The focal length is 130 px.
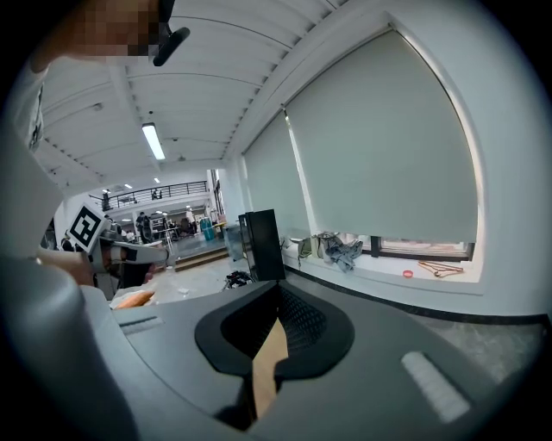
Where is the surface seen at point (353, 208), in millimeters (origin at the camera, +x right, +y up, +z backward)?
(791, 96, -1232)

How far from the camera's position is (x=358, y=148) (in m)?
1.028

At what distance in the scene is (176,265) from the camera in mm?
2731

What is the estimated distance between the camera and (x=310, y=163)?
1557 mm

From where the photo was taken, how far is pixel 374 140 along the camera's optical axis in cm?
88.0

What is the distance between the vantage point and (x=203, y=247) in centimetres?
384.0

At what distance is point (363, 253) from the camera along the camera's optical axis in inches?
49.52

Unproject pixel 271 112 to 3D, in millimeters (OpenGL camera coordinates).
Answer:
(-100, 1746, -1800)

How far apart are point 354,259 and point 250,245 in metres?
1.226

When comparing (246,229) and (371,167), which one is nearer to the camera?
(371,167)

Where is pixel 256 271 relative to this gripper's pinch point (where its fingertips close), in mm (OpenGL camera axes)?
(-272, -685, -1546)

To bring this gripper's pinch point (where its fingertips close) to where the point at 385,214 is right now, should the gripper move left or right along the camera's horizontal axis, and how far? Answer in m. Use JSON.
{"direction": "right", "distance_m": 0.980}

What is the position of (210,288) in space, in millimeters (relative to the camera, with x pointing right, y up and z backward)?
(-1102, -1181, -1819)

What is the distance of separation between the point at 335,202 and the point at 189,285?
108.27 inches

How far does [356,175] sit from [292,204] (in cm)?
107.4

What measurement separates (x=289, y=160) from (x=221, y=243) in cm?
352.4

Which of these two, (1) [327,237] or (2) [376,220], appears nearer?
(2) [376,220]

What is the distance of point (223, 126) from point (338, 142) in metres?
2.360

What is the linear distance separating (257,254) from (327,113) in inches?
74.70

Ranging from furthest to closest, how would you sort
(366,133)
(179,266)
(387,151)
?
(179,266) > (366,133) > (387,151)

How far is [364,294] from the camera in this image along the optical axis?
1024 mm

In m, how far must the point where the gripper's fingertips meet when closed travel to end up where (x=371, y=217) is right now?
1.334

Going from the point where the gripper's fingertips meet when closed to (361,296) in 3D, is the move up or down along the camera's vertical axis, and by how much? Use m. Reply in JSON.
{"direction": "down", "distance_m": 0.758}

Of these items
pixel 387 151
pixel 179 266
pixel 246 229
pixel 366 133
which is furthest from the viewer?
pixel 179 266

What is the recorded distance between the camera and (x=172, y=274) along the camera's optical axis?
8.031ft

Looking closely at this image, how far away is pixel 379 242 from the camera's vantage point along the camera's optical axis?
109.9 cm

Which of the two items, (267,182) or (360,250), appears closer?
(360,250)
